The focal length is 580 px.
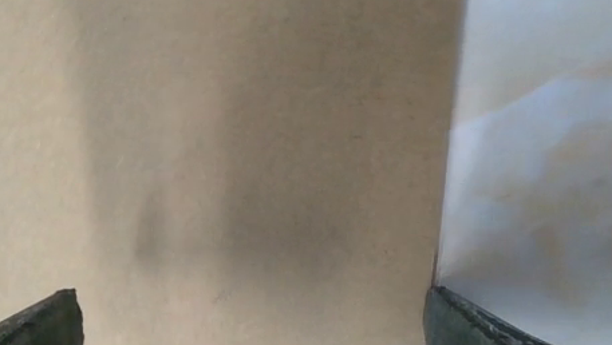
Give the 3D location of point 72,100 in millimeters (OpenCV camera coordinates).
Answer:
(-61, -19, 149)

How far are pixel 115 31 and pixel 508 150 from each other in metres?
0.10

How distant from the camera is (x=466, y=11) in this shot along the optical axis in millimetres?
122

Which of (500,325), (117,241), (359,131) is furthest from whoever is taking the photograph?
(117,241)

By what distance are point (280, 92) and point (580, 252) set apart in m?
0.07

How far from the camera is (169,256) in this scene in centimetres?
15.8

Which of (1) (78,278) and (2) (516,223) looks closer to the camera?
(2) (516,223)

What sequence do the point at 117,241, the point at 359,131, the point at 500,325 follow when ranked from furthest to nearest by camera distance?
the point at 117,241, the point at 359,131, the point at 500,325

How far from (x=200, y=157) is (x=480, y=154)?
67 mm

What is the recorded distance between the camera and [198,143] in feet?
0.47

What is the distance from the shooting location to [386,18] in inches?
4.96

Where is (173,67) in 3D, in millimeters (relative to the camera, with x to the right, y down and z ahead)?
(-32, -25, 140)

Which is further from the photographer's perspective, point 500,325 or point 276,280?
point 276,280

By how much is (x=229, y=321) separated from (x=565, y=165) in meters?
0.10

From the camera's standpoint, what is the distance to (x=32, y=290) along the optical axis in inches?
6.69

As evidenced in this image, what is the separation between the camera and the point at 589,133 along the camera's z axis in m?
0.12

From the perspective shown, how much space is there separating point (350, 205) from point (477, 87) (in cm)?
4.0

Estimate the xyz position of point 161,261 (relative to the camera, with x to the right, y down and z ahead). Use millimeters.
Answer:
(-41, 25, 160)

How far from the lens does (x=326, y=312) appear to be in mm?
156

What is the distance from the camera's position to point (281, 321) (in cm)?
16.1

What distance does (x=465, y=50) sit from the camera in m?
0.12

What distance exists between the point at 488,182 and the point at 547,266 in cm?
2.3

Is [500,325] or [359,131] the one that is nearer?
[500,325]
